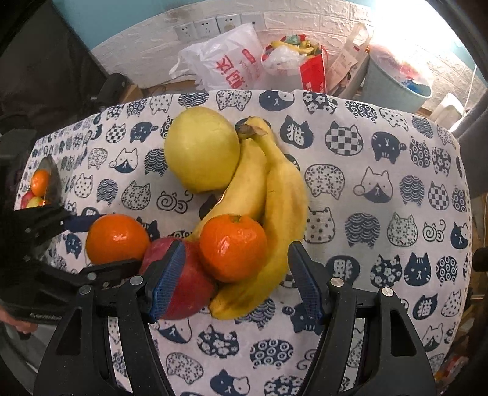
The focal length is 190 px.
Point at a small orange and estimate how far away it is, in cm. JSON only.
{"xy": [232, 242], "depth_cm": 11.2}
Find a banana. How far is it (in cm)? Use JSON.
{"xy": [244, 196], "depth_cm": 15.4}
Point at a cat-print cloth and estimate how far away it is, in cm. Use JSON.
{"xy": [383, 174], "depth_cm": 15.4}
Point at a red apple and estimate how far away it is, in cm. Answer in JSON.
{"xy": [195, 288], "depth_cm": 11.7}
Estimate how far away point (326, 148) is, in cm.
17.2
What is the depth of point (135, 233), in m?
0.150
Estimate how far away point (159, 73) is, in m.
0.713
